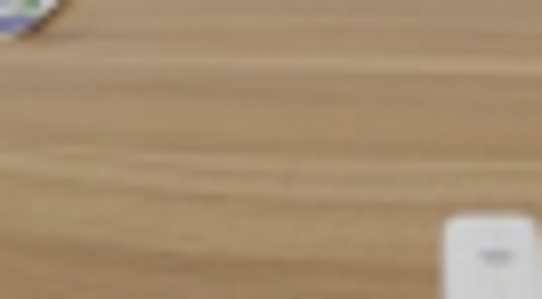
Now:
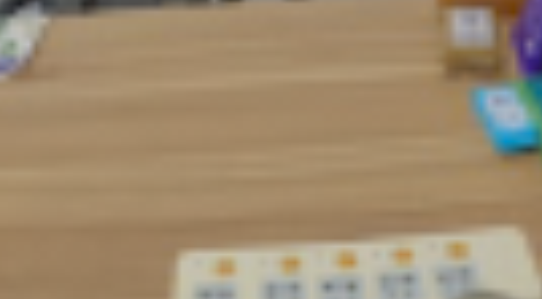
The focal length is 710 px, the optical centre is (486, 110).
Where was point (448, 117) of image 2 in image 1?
out of view
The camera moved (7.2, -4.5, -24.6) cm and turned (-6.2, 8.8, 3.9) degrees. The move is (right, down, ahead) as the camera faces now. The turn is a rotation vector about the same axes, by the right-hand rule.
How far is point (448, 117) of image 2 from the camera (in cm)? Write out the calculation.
In image 1: out of view, so can't triangulate
Depth ≈ 70.6 cm
